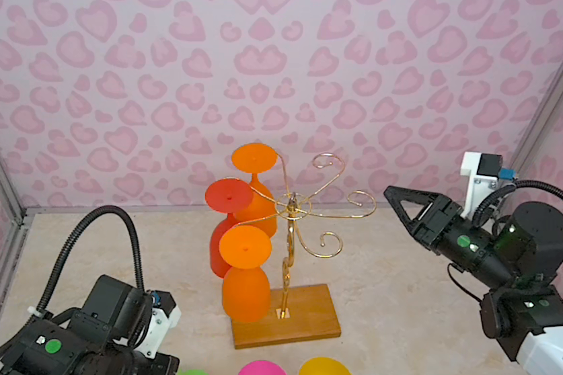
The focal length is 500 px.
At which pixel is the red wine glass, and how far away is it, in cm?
(231, 197), 77.8 cm
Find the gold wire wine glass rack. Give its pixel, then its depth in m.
(294, 209), 0.788 m
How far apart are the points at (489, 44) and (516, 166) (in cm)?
32.2
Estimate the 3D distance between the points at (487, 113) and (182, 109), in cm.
64.8
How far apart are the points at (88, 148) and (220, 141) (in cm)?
29.8
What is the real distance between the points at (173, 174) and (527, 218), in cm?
78.8
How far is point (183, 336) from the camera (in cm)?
100.9
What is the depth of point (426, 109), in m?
1.070
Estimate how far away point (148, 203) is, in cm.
126.0
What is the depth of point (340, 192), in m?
1.248
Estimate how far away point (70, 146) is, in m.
1.127
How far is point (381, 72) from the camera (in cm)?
100.3
